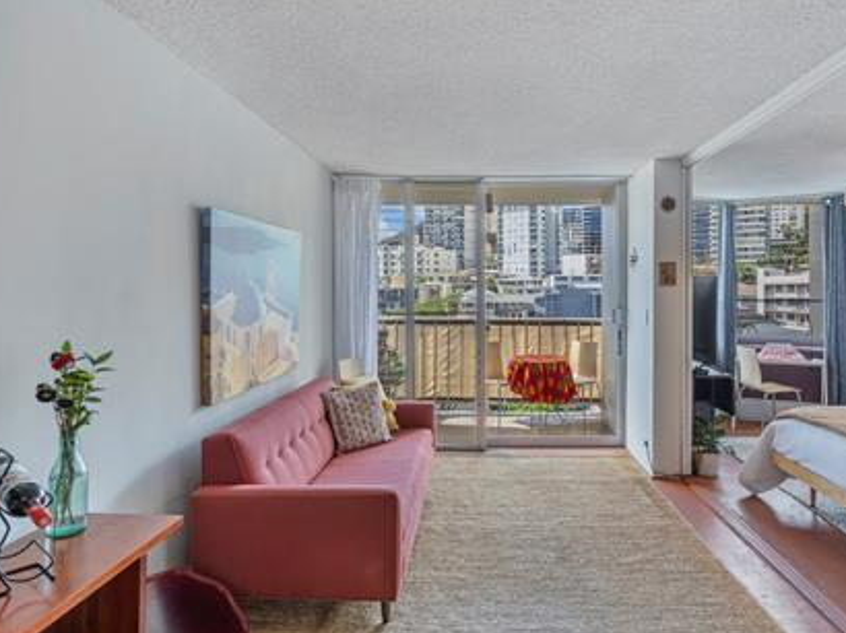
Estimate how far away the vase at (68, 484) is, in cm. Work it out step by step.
Opposite edges: (68, 431), (68, 536)
Actual size ~ 30.0 cm
Size in the image = 536 - 431 = 105 px
Focal length ~ 530 px
Distance = focal length * actual size / size in the image = 530 * 30.0 / 105 = 151.4 cm
